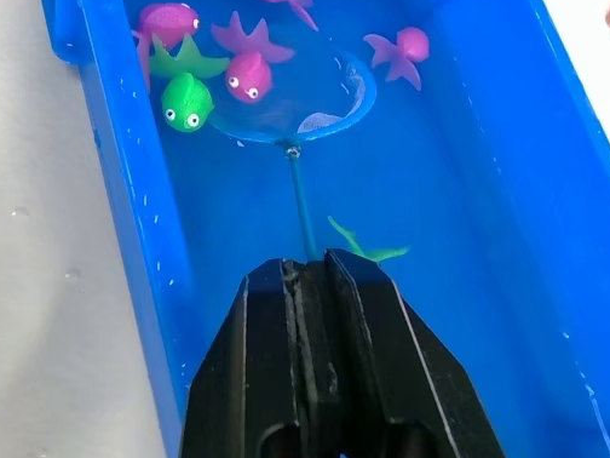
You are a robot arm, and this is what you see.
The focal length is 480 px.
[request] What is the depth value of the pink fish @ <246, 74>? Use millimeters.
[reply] 189
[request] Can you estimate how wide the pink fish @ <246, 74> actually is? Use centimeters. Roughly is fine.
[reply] 2
